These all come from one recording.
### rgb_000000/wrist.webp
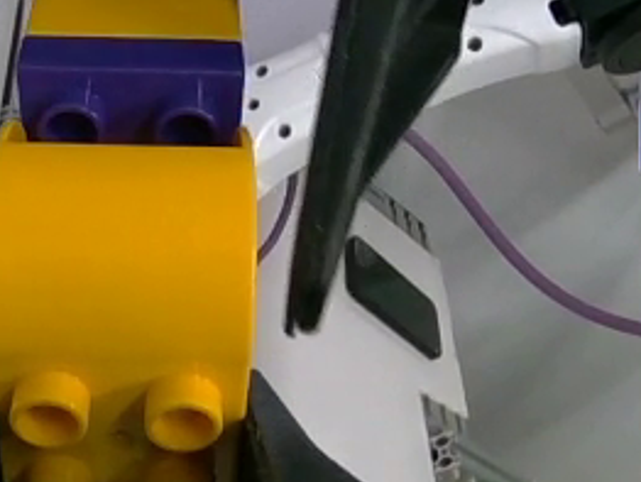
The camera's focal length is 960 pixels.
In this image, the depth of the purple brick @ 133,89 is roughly 4.8 in.
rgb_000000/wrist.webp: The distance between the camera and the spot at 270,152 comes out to 19.6 in.
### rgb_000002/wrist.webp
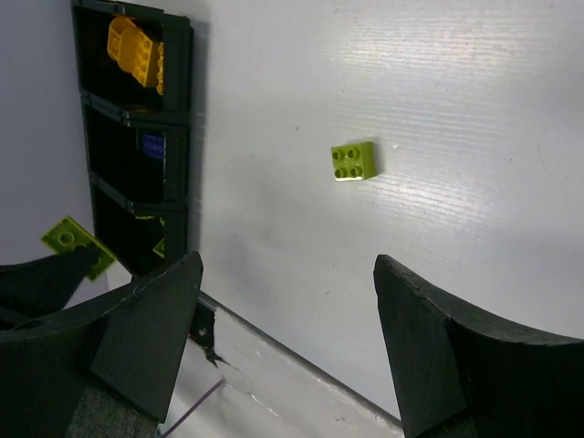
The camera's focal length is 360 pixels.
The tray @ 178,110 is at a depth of 17.2 in.
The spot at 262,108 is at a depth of 15.3 in.
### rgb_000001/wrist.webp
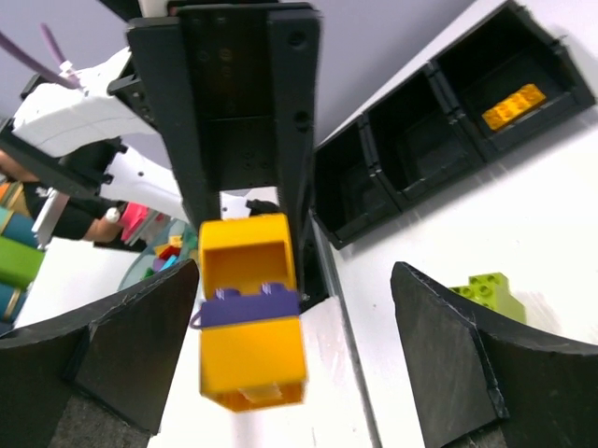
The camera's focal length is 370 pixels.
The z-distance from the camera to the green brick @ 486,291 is 12.9 in.
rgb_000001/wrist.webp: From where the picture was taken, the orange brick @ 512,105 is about 17.8 in away.
